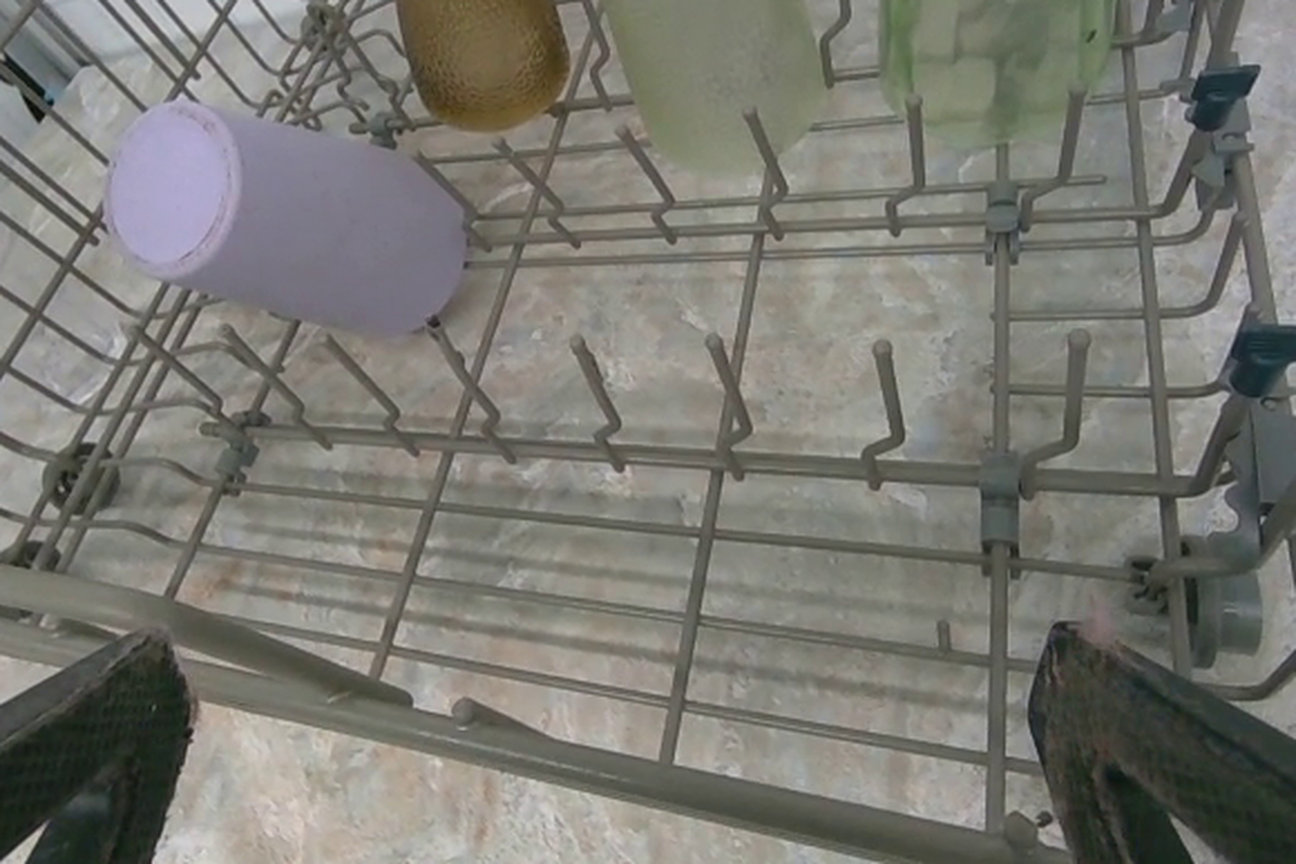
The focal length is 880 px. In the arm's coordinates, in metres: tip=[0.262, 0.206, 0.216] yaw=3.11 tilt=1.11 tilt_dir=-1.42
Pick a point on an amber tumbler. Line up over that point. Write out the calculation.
Amber tumbler: at (483, 41)
Spot straight below the gripper: (735, 773)
Gap right in the image ~ -0.086 m
Gap up in the image ~ 0.288 m
Image right, in the arm's axes = (cos(yaw), sin(yaw)) = (cos(3.11), sin(3.11)) = (-1.000, 0.032)
Image up, in the arm's axes = (-sin(yaw), cos(yaw)) = (-0.032, -1.000)
Move = gap right * image right + gap up * image up = -0.086 * (-1.000, 0.032) + 0.288 * (-0.032, -1.000) = (0.077, -0.291) m
Goal = tip + move = (0.262, 0.206) + (0.077, -0.291) = (0.339, -0.085) m
Distance to move = sqrt(0.077**2 + (-0.291)**2) = 0.301 m
Lined up before the move (within 0.02 m)? 0.301 >= 0.02, so no
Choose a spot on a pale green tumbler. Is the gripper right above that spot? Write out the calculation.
Pale green tumbler: at (702, 3)
Spot straight below the gripper: (735, 773)
Gap right in the image ~ 0.007 m (measured in the arm's xy plane; from this camera angle, the point appears left of the landing spot)
Gap up in the image ~ 0.244 m
Image right, in the arm's axes = (cos(yaw), sin(yaw)) = (cos(3.11), sin(3.11)) = (-1.000, 0.032)
Image up, in the arm's axes = (-sin(yaw), cos(yaw)) = (-0.032, -1.000)
Move = gap right * image right + gap up * image up = 0.007 * (-1.000, 0.032) + 0.244 * (-0.032, -1.000) = (-0.015, -0.244) m
Goal = tip + move = (0.262, 0.206) + (-0.015, -0.244) = (0.247, -0.038) m
Distance to move = sqrt((-0.015)**2 + (-0.244)**2) = 0.244 m
Lined up (within 0.02 m)? 0.244 >= 0.02, so no
